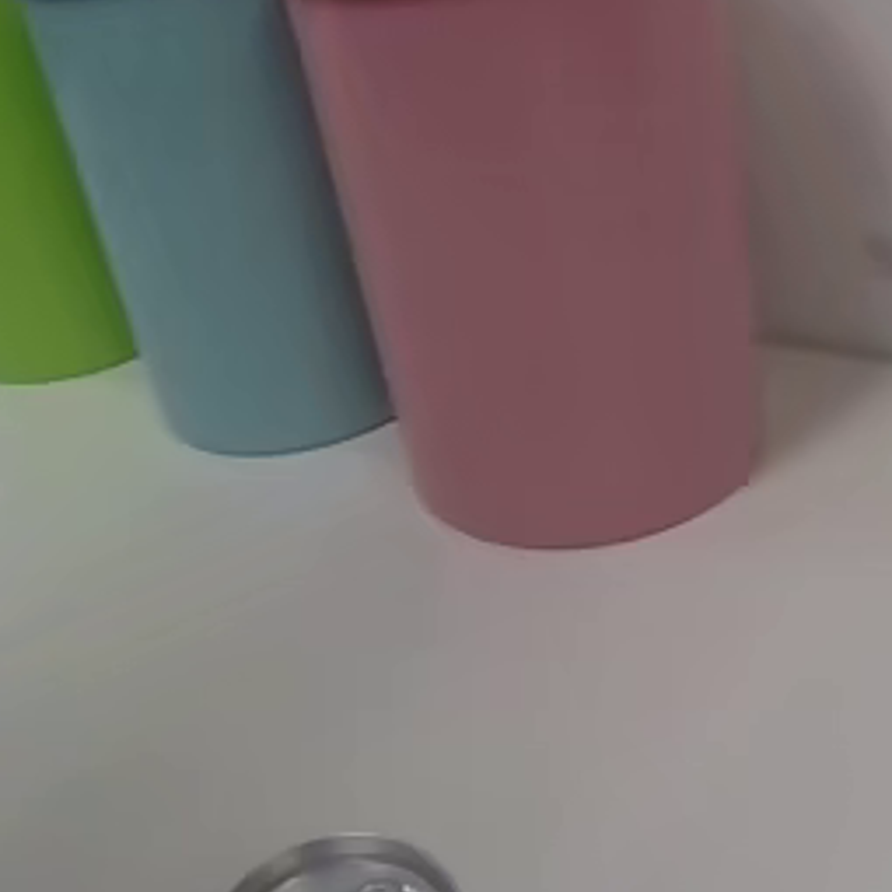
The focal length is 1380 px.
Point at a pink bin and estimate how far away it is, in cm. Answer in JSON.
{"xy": [536, 166], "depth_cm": 45.3}
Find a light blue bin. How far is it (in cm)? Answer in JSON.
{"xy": [187, 110], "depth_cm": 55.3}
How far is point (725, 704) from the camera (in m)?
0.434
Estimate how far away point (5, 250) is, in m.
0.702
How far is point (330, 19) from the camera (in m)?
0.455
